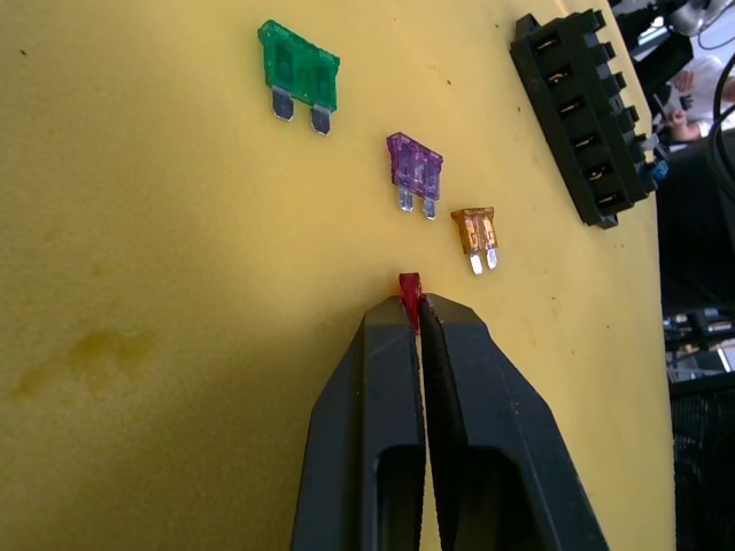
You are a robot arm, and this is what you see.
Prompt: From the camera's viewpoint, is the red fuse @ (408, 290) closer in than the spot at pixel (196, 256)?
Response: no

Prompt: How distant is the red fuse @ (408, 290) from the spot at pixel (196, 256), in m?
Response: I get 0.049m.

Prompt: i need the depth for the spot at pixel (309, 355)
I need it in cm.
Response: It's about 8.4cm away.

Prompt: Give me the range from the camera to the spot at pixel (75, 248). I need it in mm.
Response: 62mm.

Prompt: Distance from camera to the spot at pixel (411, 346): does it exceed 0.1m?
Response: no

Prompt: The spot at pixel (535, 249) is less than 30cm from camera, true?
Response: yes

